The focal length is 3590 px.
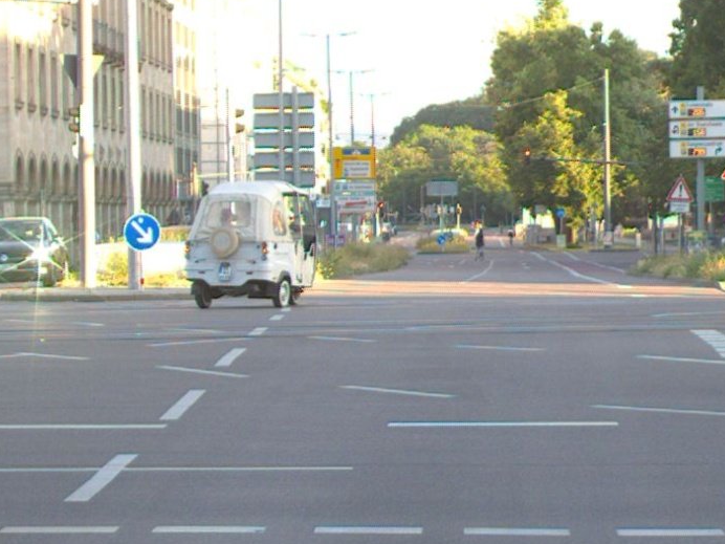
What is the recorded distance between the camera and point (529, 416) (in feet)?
77.5

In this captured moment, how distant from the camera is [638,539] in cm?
1614

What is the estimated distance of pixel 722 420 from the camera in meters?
23.0

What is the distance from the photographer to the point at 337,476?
19.2 meters

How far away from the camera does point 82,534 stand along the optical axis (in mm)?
16346
